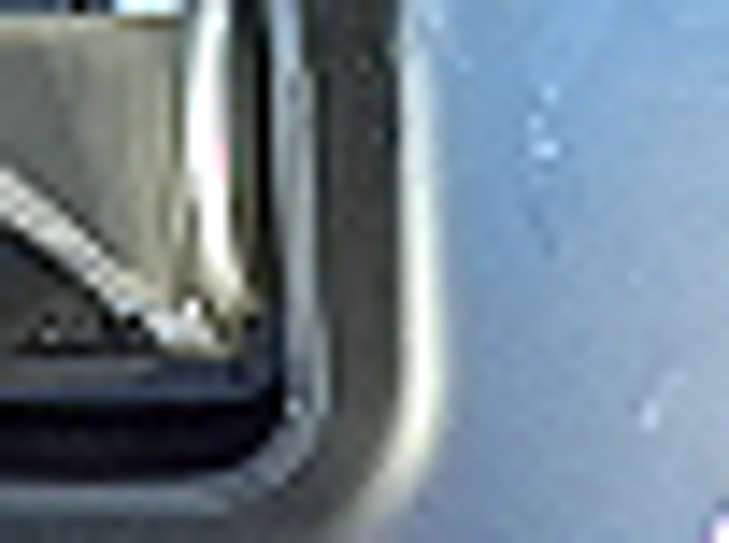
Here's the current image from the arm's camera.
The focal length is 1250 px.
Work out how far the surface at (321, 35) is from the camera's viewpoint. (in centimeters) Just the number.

37.6

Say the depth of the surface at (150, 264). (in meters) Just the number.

0.303

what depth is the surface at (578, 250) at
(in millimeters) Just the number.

375

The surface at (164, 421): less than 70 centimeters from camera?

Yep.

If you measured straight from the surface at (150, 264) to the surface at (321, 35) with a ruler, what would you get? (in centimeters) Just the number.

10.8

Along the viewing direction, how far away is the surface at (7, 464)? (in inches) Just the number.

16.5

